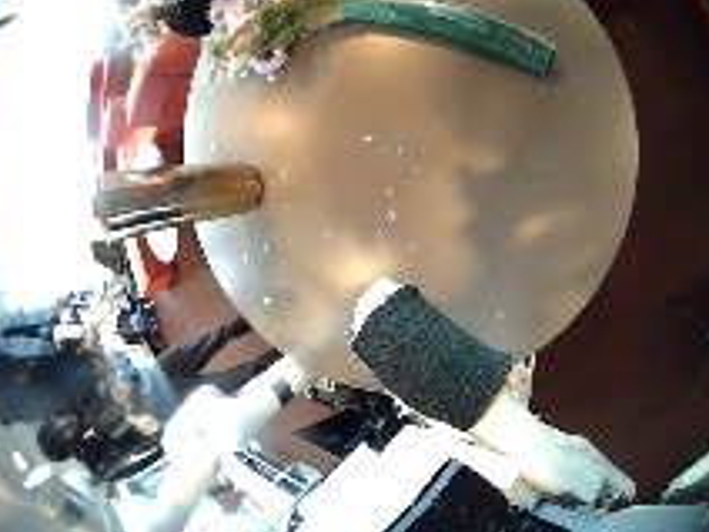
[request] From the viewpoint of this shot, is point 453,229 under 16 cm away?
a) Yes
b) No
[reply] b)
[request] From the viewpoint of this shot, is point 349,51 under 50 cm away?
a) Yes
b) No
[reply] a)
[request] From the viewpoint of this shot, is point 162,135 under 70 cm away?
a) No
b) Yes
[reply] a)
[request] From the viewpoint of this shot, is point 332,88 under 80 cm away?
a) Yes
b) No
[reply] a)
[request] From the viewpoint of this shot, is point 178,205 under 20 cm away?
a) Yes
b) No
[reply] b)
[request] From the viewpoint of this shot, is point 520,168 under 12 cm away?
a) No
b) Yes
[reply] a)
